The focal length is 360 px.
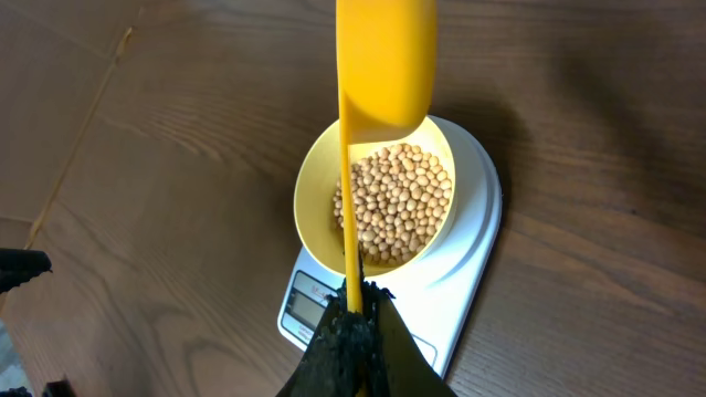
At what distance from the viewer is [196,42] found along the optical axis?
1.952 ft

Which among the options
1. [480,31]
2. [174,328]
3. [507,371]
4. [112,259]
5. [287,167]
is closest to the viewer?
[507,371]

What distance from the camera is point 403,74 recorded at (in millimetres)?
110

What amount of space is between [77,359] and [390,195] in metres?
0.553

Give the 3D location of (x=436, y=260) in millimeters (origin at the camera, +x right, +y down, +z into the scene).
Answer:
(57, 42, 243)

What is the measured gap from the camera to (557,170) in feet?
0.831

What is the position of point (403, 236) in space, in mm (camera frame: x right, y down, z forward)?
(35, 26, 247)

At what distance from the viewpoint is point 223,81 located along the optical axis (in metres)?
0.515

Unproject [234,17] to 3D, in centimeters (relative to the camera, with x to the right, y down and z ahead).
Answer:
(-18.4, -28.3, 55.2)

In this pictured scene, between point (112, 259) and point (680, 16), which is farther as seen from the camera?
point (112, 259)

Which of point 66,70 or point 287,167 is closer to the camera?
point 287,167

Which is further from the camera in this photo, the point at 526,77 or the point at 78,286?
the point at 78,286

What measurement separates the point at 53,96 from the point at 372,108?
86.6 cm

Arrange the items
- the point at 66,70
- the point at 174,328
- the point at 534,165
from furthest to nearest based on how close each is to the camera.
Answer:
the point at 66,70
the point at 174,328
the point at 534,165

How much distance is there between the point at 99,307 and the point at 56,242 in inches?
9.77

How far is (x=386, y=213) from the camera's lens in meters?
0.256

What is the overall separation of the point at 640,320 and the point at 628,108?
13.6 centimetres

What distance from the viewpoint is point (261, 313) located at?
1.181 ft

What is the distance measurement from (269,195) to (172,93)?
325 millimetres

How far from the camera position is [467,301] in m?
0.242

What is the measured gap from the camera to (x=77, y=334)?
0.535m

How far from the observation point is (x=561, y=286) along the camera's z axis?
9.18 inches

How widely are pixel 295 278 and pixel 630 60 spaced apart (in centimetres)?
30.6
